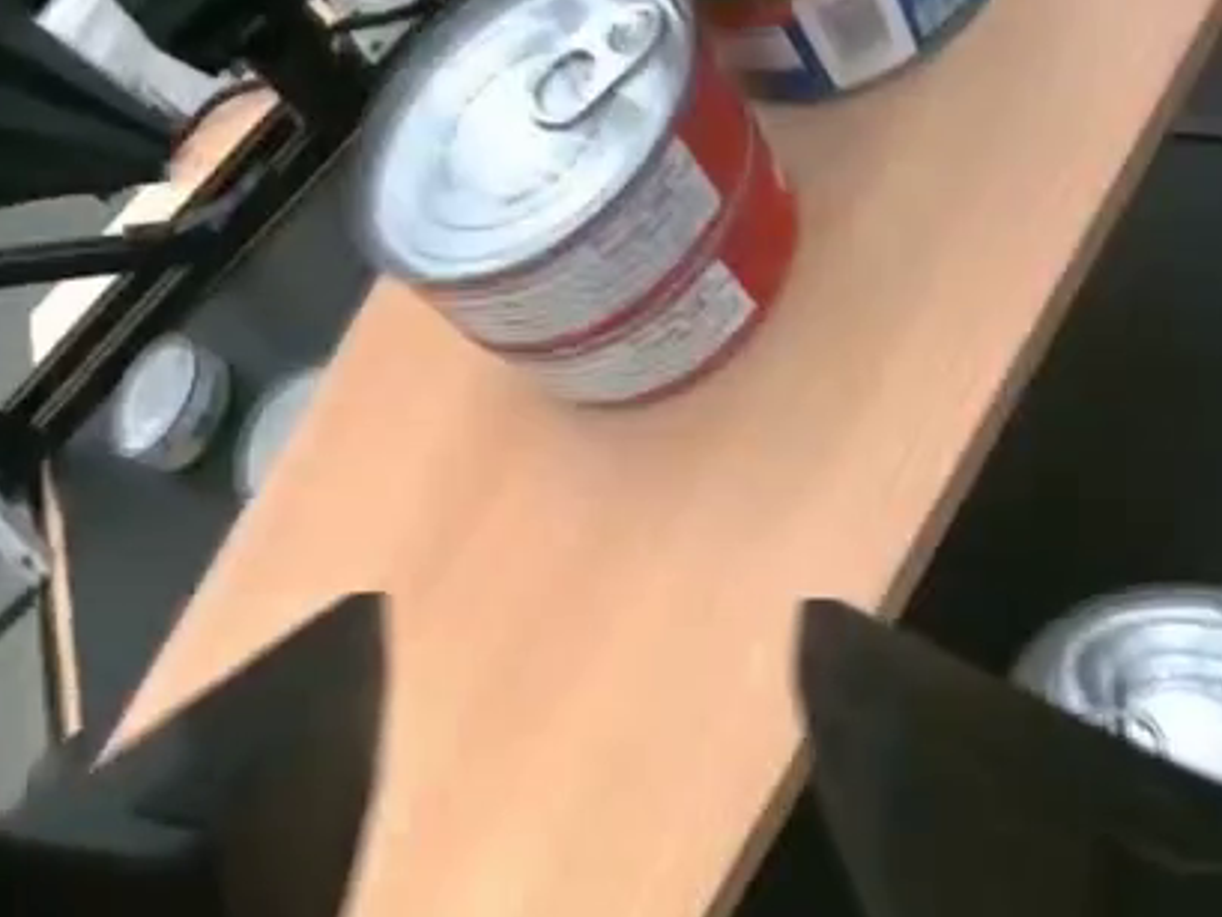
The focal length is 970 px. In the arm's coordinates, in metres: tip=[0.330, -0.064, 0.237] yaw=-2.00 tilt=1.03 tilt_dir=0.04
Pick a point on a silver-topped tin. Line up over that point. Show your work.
Silver-topped tin: at (1208, 715)
Where the gripper would land: (874, 768)
Offset right in the picture: about 0.049 m
Offset up in the picture: about 0.029 m
Picture right, in the arm's axes = (cos(yaw), sin(yaw)) = (cos(-2.00), sin(-2.00)) = (-0.416, -0.909)
Picture up, in the arm's axes = (-sin(yaw), cos(yaw)) = (0.909, -0.416)
Move = offset right * picture right + offset up * picture up = 0.049 * (-0.416, -0.909) + 0.029 * (0.909, -0.416) = (0.006, -0.057) m
Goal = tip + move = (0.330, -0.064) + (0.006, -0.057) = (0.336, -0.121) m
Distance to move = sqrt(0.006^2 + (-0.057)^2) = 0.057 m
Already lined up (within 0.02 m)? 0.057 >= 0.02, so no
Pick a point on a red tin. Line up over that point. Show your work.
Red tin: at (566, 165)
Where the gripper would land: (874, 768)
Offset right in the picture: about -0.022 m
Offset up in the picture: about 0.112 m
Picture right, in the arm's axes = (cos(yaw), sin(yaw)) = (cos(-2.00), sin(-2.00)) = (-0.416, -0.909)
Picture up, in the arm's axes = (-sin(yaw), cos(yaw)) = (0.909, -0.416)
Move = offset right * picture right + offset up * picture up = -0.022 * (-0.416, -0.909) + 0.112 * (0.909, -0.416) = (0.111, -0.027) m
Goal = tip + move = (0.330, -0.064) + (0.111, -0.027) = (0.441, -0.091) m
Distance to move = sqrt(0.111^2 + (-0.027)^2) = 0.114 m
Already lined up (within 0.02 m)? 0.114 >= 0.02, so no
